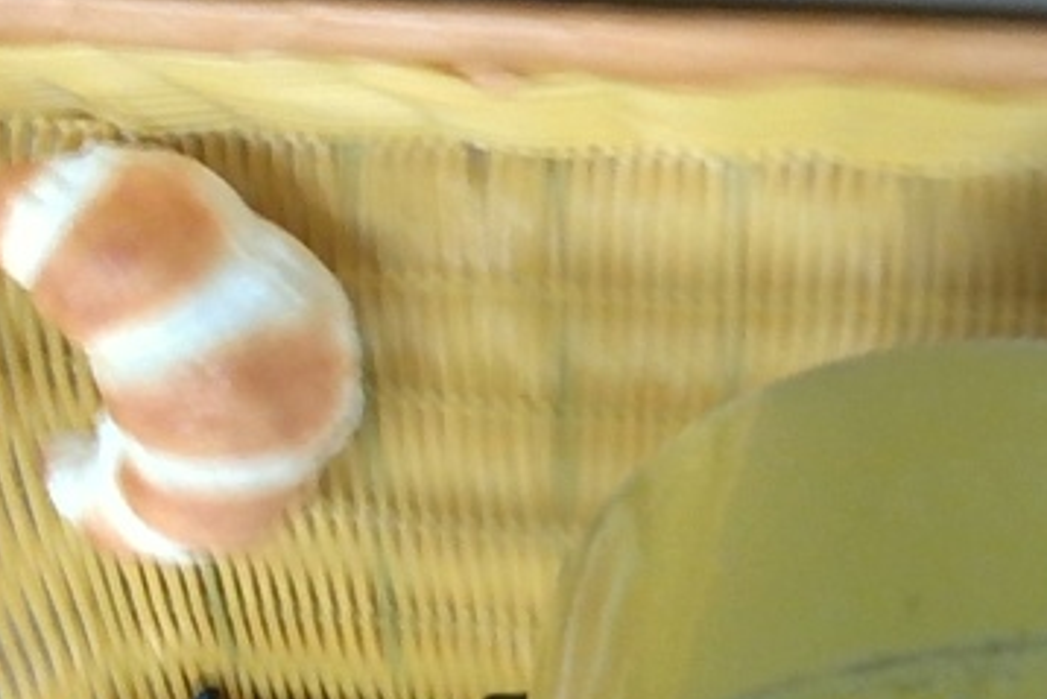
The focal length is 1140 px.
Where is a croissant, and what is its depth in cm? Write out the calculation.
Location: (212, 329)
Edge pixels: (113, 147), (248, 543)
Size in pixels = √((248 − 113)² + (543 − 147)²) = 418 px
Actual size ≈ 9.0 cm
Distance from the camera = focal length × actual size / size in pixels = 1140 × 9.0 / 418 = 24.5 cm
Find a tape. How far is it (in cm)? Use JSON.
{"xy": [940, 563], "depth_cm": 9.6}
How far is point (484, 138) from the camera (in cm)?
24.4
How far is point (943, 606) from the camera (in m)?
0.091
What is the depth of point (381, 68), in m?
0.193
